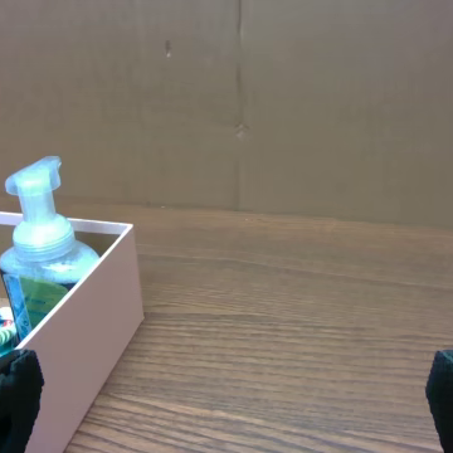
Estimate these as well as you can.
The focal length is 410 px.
> Along the gripper's pointing direction, would the green toothbrush lie beyond a 14 centimeters advance? Reply YES or NO.
YES.
> Is the green toothbrush positioned to the left or right of the gripper in this frame?
Left.
